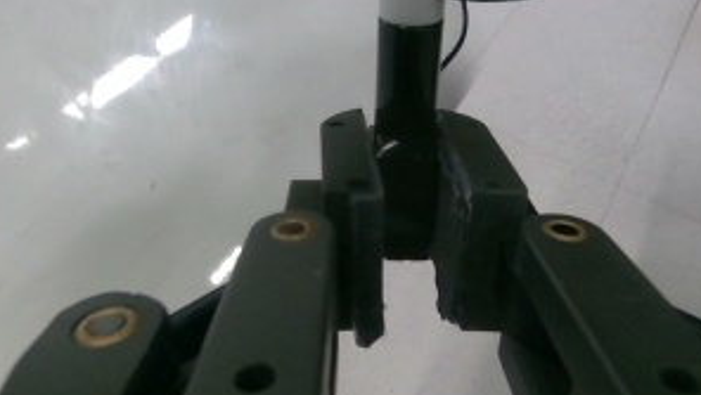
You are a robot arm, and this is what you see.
(1) What depth does the camera see the black cap @ (x=408, y=72) at?
[a] 22cm
[b] 10cm
Solution: b
(2) Give the depth of point (x=472, y=261) relative to the camera.
[a] 13cm
[b] 4cm
[c] 9cm
[d] 6cm
Solution: c
(3) Checking: how far is point (x=695, y=294) from my camera right now?
[a] 20cm
[b] 10cm
[c] 41cm
Solution: a
